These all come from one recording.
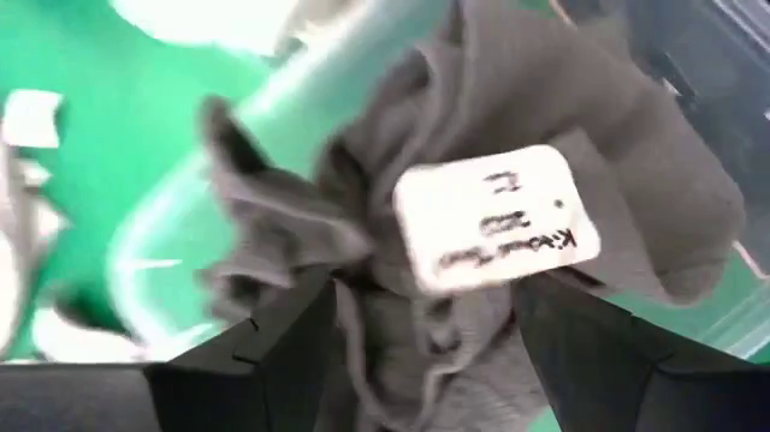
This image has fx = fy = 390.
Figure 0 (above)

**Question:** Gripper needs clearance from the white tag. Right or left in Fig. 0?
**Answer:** right

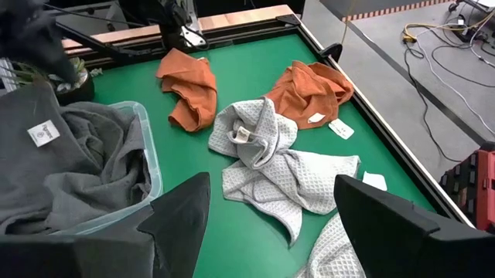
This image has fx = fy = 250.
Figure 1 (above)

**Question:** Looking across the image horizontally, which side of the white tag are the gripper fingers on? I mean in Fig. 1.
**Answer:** right

